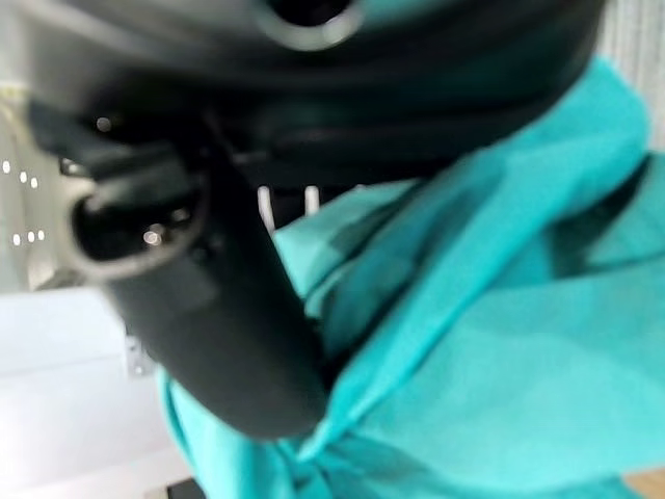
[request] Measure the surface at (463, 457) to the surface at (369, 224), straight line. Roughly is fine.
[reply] Roughly 7 centimetres.
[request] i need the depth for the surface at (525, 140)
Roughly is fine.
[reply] Roughly 8 centimetres.
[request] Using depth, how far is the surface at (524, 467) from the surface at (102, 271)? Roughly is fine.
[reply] Roughly 10 centimetres.
